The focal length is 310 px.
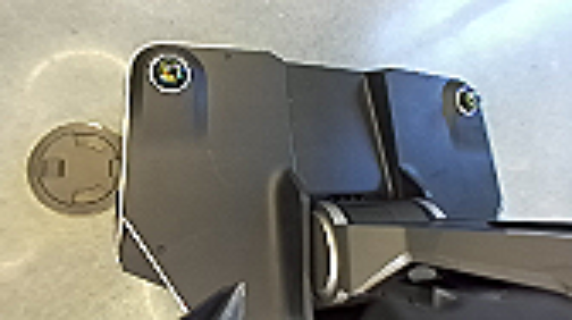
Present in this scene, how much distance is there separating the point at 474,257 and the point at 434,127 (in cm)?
37.9

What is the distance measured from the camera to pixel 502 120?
1095 millimetres

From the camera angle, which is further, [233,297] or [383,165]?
[383,165]

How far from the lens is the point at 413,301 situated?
0.981 feet

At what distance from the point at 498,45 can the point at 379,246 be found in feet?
3.774

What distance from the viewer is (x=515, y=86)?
112.2 centimetres

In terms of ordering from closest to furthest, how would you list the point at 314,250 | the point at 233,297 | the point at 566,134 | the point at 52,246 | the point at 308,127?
the point at 233,297 < the point at 314,250 < the point at 308,127 < the point at 52,246 < the point at 566,134

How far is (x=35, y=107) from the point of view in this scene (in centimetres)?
63.5

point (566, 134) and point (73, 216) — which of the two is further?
point (566, 134)

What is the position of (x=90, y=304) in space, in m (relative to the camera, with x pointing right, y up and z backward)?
(-0.405, -0.300, -0.639)

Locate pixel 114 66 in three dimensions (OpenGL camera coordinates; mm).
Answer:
(-381, 209, -685)

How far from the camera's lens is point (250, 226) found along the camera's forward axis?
41.3 cm

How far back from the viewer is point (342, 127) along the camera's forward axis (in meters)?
0.552

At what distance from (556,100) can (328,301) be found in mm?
1328

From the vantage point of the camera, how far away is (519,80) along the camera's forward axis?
3.702 ft

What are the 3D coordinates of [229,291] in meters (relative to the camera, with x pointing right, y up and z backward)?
(-0.021, -0.049, -0.116)

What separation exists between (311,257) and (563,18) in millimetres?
1515

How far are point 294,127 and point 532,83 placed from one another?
1.134 metres

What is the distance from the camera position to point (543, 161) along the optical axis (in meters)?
1.123

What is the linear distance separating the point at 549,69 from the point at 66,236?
1.645 m

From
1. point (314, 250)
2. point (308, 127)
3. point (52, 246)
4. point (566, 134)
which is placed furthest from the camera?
point (566, 134)

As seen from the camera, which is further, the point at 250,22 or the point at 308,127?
the point at 250,22

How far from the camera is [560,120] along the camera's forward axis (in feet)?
3.838
